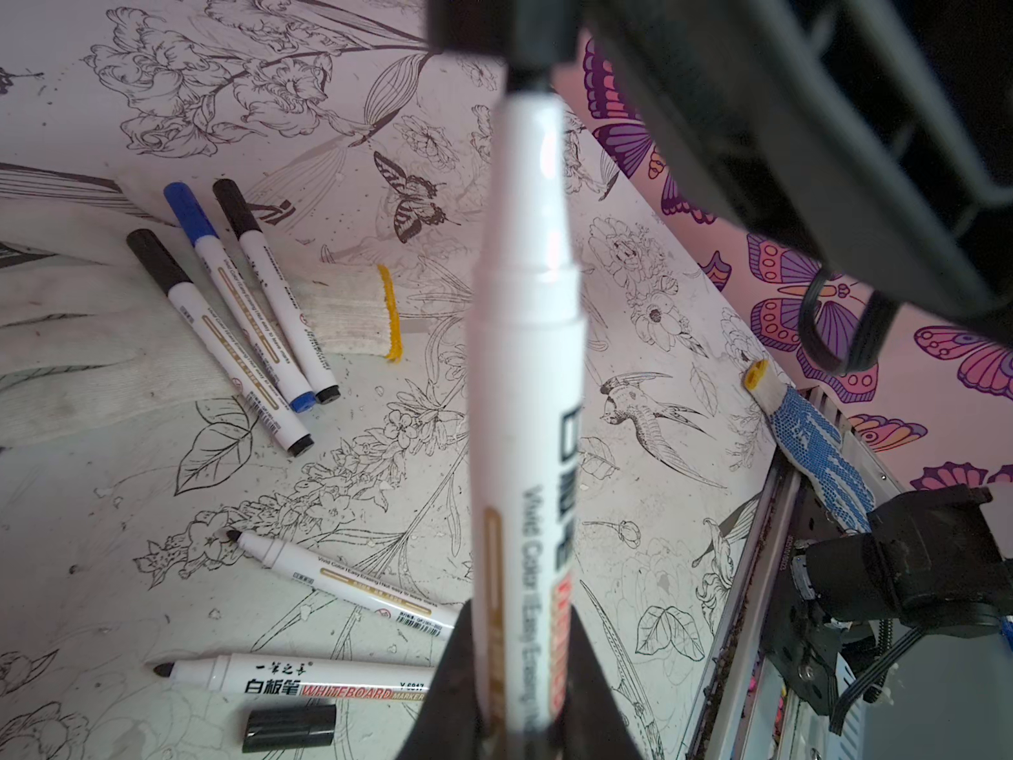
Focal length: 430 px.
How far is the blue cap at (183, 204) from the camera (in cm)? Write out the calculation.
Real span ≈ 3.3 cm
Edges: (171, 183), (202, 236)
Apparent span = √((202 − 171)² + (236 − 183)²) = 61 px
Depth = focal length × real span / apparent span = 430 × 3.3 / 61 = 23.3 cm
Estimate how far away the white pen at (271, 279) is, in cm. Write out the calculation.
Real span ≈ 13.9 cm
Edges: (221, 179), (331, 400)
Apparent span = √((331 − 221)² + (400 − 179)²) = 247 px
Depth = focal length × real span / apparent span = 430 × 13.9 / 247 = 24.2 cm
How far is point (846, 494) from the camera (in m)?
0.506
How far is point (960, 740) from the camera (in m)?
0.428
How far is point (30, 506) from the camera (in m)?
0.178
